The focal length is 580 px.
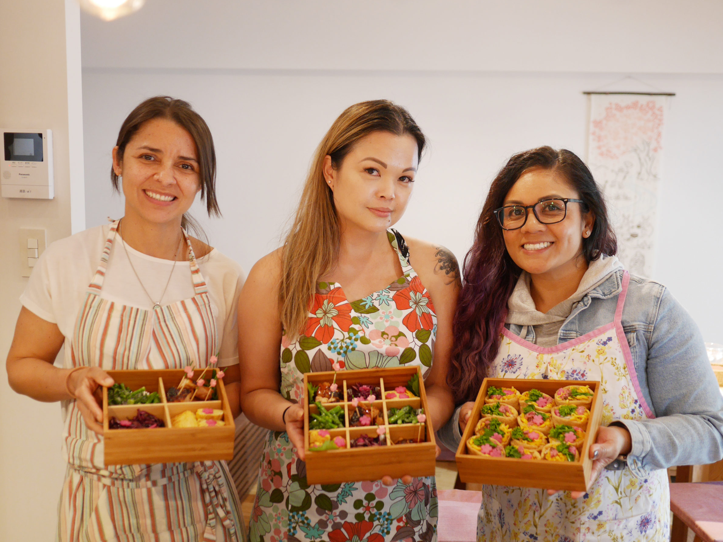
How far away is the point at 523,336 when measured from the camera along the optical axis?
1.51 meters

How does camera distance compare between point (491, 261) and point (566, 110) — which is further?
point (566, 110)

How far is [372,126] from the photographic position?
1.49 metres

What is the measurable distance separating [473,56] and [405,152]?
3557 millimetres

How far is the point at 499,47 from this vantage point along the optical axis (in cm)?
464

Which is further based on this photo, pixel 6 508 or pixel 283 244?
pixel 6 508

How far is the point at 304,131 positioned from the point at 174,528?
3.90 metres

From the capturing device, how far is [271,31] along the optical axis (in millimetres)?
4669

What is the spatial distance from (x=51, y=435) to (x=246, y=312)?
1.08 meters

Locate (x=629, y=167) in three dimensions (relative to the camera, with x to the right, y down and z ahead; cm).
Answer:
(224, -86, 481)

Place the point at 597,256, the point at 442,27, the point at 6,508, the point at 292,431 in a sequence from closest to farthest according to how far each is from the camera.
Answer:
the point at 292,431 → the point at 597,256 → the point at 6,508 → the point at 442,27

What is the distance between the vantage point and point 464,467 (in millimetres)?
1144

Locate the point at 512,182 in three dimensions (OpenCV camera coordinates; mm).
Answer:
(404, -237, 1534)

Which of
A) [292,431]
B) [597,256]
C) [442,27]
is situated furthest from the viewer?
[442,27]

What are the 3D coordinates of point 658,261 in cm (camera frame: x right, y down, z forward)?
(255, -8, 491)

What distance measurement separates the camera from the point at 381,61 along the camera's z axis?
4701 millimetres

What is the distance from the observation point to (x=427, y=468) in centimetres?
118

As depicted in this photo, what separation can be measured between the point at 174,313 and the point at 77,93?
1.01 metres

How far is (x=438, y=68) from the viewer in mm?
4696

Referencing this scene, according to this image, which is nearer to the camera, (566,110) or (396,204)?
(396,204)

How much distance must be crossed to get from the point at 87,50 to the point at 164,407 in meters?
4.55

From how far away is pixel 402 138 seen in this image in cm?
152

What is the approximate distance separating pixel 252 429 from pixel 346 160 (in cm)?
153
